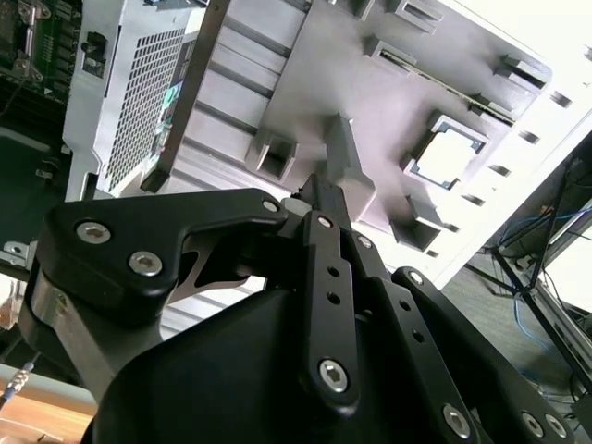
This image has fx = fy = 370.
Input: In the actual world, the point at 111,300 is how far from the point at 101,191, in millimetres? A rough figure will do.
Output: Roughly 186 millimetres.
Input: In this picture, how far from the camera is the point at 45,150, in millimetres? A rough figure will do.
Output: Roughly 353 millimetres.
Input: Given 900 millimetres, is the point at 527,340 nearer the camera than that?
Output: No.
